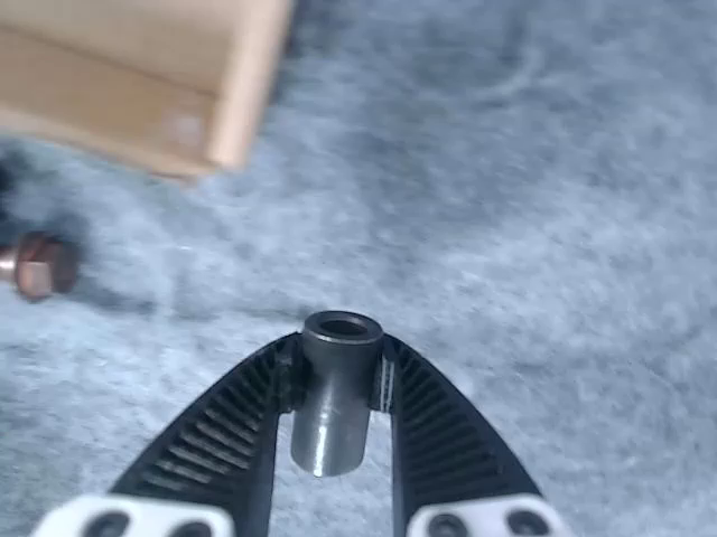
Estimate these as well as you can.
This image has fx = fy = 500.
Does the spot at (494,206) or the spot at (290,59) sit farther from the camera? -> spot at (494,206)
Please tell me the depth of the dark held sleeve at pixel (332,414) as seen from the camera. Give it in mm. Digits only. -> 115
What is the depth value of the spot at (621,341)? Give it in mm. Digits only. -> 164
Could you work out the distance between the dark held sleeve at pixel (332,414) and the spot at (393,56)? Give it in mm. Digits only. -> 85
What distance is the spot at (509,228) from the camera at? Give it in mm. Digits only. -> 144
